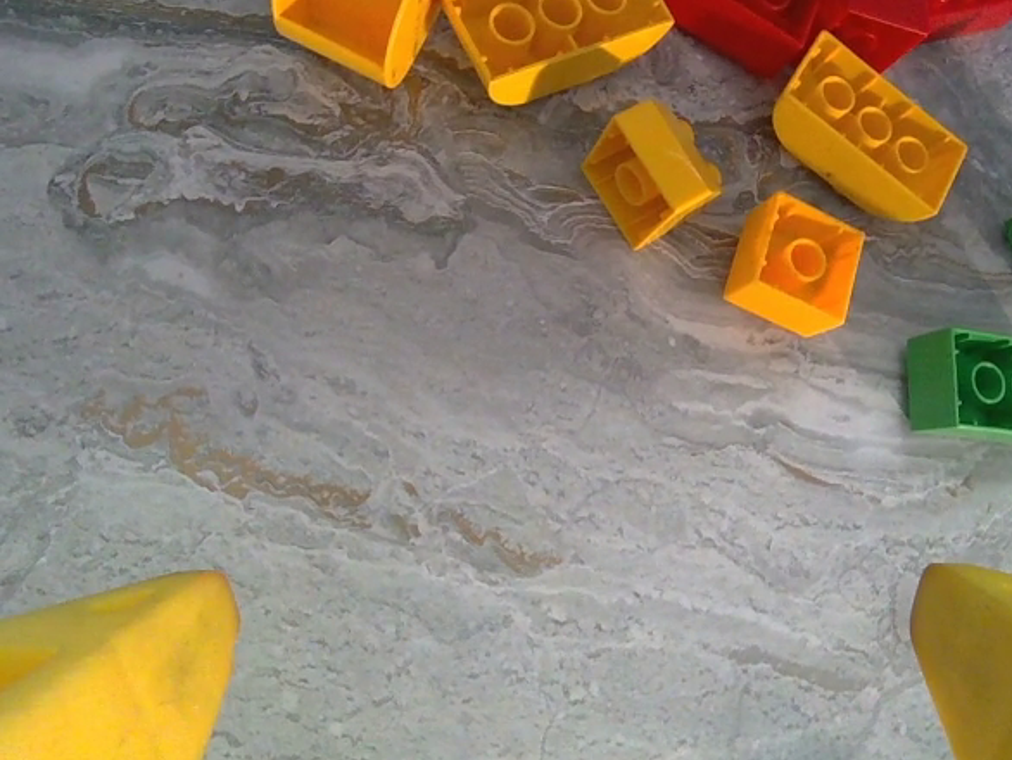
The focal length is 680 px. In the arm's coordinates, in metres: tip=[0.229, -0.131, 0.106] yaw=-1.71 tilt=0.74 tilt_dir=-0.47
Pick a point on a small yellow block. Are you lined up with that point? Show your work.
Small yellow block: at (795, 265)
Going straight down, the gripper lands at: (472, 566)
Offset right in the picture ≈ 0.093 m
Offset up in the picture ≈ 0.088 m
Picture right, in the arm's axes = (cos(yaw), sin(yaw)) = (cos(-1.71), sin(-1.71)) = (-0.139, -0.990)
Picture up, in the arm's axes = (-sin(yaw), cos(yaw)) = (0.990, -0.139)
Move = offset right · picture right + offset up · picture up = 0.093 · (-0.139, -0.990) + 0.088 · (0.990, -0.139) = (0.074, -0.104) m
Goal = tip + move = (0.229, -0.131) + (0.074, -0.104) = (0.303, -0.235) m
Distance to move = √(0.074² + (-0.104)²) = 0.128 m
Lined up (within 0.02 m)? 0.128 ≥ 0.02, so no
